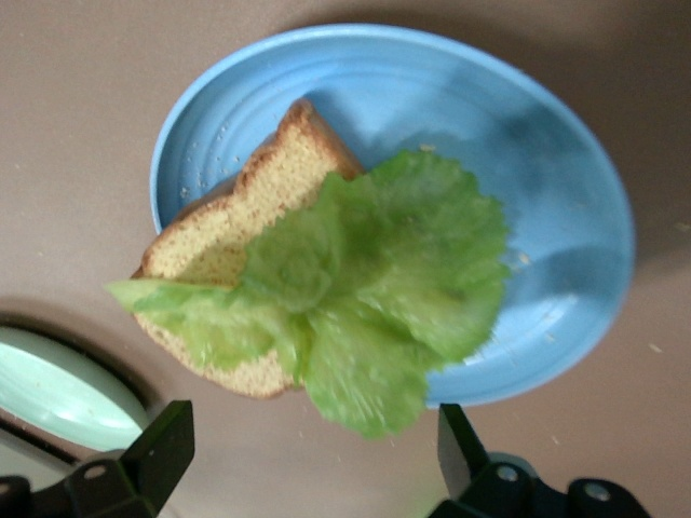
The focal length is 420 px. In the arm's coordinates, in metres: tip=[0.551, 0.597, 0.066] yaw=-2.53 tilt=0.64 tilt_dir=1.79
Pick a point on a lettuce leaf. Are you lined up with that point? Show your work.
Lettuce leaf: pixel (368, 290)
Spot straight below the gripper: (336, 368)
Gap right in the image ≈ 0.010 m
Gap up in the image ≈ 0.035 m
Image right, in the arm's axes = (cos(yaw), sin(yaw)) = (cos(-2.53), sin(-2.53)) = (-0.819, -0.574)
Image up, in the arm's axes = (-sin(yaw), cos(yaw)) = (0.574, -0.819)
Move = gap right · image right + gap up · image up = 0.010 · (-0.819, -0.574) + 0.035 · (0.574, -0.819) = (0.012, -0.034) m
New position = tip + move = (0.551, 0.597) + (0.012, -0.034) = (0.563, 0.563) m
Distance to move = √(0.012² + (-0.034)²) = 0.036 m
Lined up (within 0.02 m)? 0.036 ≥ 0.02, so no
